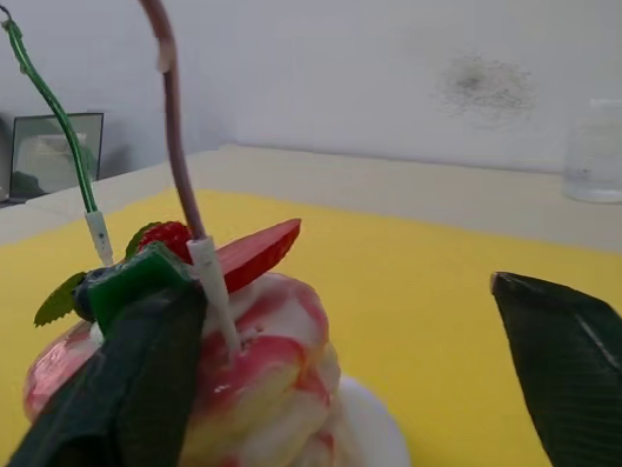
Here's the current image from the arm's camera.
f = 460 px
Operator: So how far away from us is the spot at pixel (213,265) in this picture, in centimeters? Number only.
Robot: 9.6
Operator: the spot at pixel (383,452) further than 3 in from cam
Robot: Yes
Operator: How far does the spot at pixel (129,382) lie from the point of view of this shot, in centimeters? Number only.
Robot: 6.2
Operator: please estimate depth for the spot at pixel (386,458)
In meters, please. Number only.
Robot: 0.152
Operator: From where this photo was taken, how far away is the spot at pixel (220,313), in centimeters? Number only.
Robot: 10.0
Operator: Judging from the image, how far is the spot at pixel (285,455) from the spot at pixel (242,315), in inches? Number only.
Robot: 1.4
